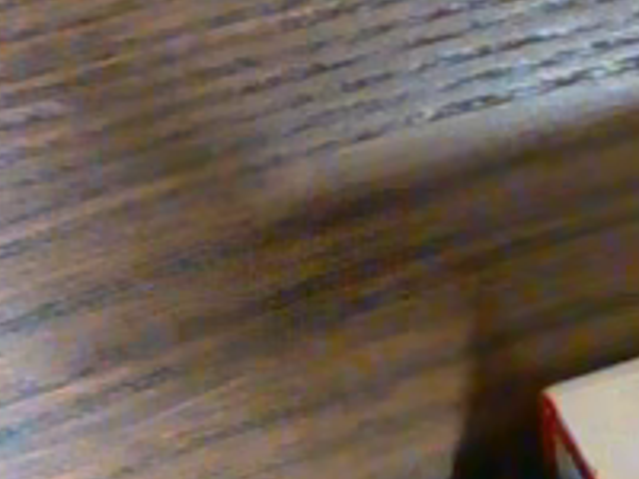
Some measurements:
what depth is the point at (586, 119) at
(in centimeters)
about 7.8 cm
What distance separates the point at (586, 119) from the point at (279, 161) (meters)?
about 0.024 m
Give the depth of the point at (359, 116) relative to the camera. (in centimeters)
about 7.5 cm
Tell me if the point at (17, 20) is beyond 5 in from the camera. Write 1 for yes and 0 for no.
0
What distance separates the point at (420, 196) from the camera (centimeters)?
about 7.9 cm
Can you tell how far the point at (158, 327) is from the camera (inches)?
about 3.2 in
